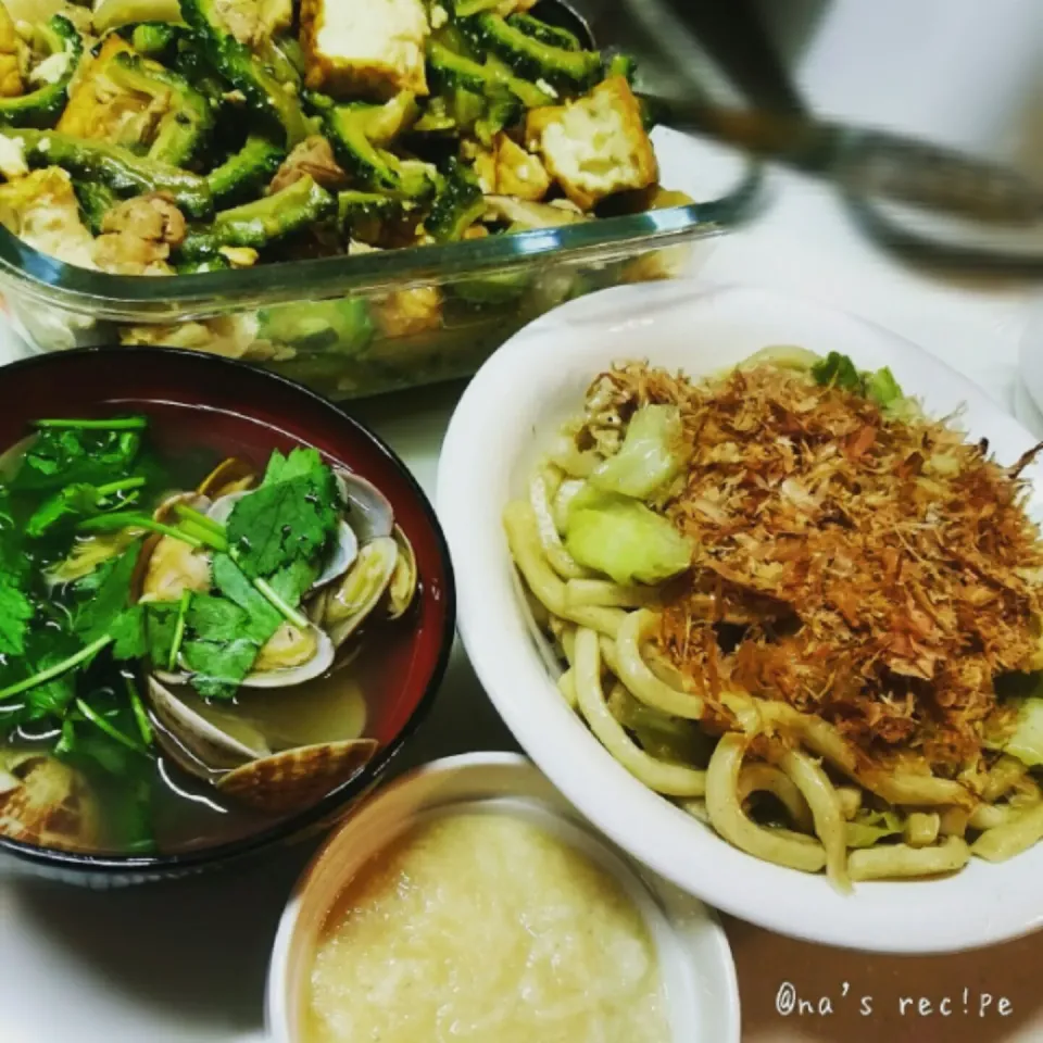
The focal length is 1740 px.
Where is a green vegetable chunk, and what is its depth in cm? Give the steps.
Location: (115, 167)
Edges: (7, 135), (211, 200)
Apparent size = √((211 − 7)² + (200 − 135)²) = 214 px
Real size ≈ 5.2 cm
Depth = focal length × real size / apparent size = 1740 × 5.2 / 214 = 42.3 cm
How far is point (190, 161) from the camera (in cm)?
43.3
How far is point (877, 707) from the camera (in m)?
0.38
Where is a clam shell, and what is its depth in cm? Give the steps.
Location: (276, 676)
Edges: (156, 678), (335, 656)
Apparent size = √((335 − 156)² + (678 − 656)²) = 180 px
Real size ≈ 3.8 cm
Depth = focal length × real size / apparent size = 1740 × 3.8 / 180 = 36.7 cm
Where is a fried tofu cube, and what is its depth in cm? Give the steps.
Location: (594, 143)
Edges: (527, 122), (657, 164)
Apparent size = √((657 − 527)² + (164 − 122)²) = 137 px
Real size ≈ 3.6 cm
Depth = focal length × real size / apparent size = 1740 × 3.6 / 137 = 45.7 cm
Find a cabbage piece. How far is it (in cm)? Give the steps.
Location: (624, 539)
Edges: (568, 514), (687, 566)
Apparent size = √((687 − 568)² + (566 − 514)²) = 130 px
Real size ≈ 2.9 cm
Depth = focal length × real size / apparent size = 1740 × 2.9 / 130 = 38.8 cm
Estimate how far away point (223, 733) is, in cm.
35.8
